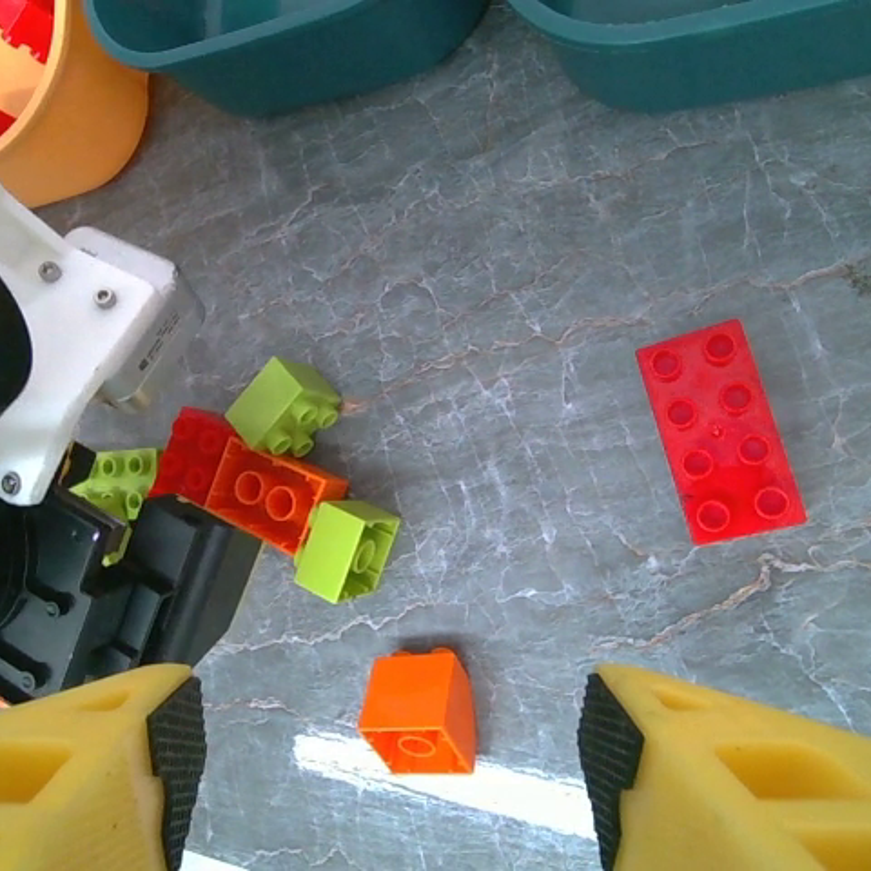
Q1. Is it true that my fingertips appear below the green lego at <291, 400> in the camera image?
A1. Yes.

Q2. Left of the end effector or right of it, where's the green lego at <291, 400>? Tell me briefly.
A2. Confirmed: left.

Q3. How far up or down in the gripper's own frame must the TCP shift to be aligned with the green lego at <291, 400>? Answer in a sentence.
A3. It's 32 millimeters down.

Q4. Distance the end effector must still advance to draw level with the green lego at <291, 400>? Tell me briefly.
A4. Around 171 millimeters to go.

